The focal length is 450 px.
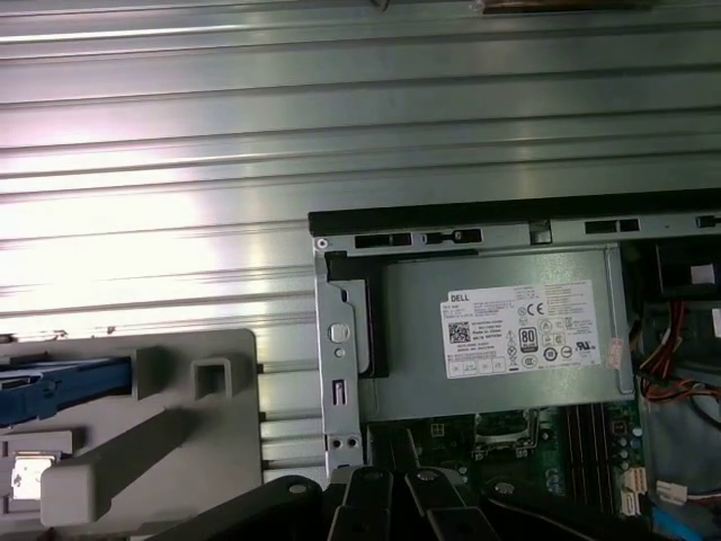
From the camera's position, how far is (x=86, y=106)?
0.383m

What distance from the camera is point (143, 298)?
1.228ft

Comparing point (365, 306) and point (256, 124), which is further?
point (256, 124)

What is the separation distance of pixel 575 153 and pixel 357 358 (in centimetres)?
30.5

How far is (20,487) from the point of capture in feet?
1.119

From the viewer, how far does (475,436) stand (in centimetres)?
34.9

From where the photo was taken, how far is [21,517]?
13.56 inches

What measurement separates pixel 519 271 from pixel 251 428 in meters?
0.254

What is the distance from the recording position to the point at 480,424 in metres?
0.349

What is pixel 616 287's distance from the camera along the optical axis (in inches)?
8.75

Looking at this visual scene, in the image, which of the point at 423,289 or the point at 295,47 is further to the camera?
the point at 295,47

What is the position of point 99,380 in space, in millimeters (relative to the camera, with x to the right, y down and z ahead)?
(-172, 69, 292)

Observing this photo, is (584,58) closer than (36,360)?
No

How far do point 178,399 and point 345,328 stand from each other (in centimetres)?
22.6

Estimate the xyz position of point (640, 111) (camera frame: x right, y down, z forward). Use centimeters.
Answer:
(25.2, -14.9, 39.6)

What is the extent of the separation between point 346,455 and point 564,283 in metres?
0.135

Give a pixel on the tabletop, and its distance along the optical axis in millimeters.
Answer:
(338,169), 385 millimeters

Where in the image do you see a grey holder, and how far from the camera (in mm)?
[190, 452], 360 mm

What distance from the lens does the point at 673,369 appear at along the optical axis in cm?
33.1

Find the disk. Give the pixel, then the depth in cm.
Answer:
[68, 378], 25.9 cm
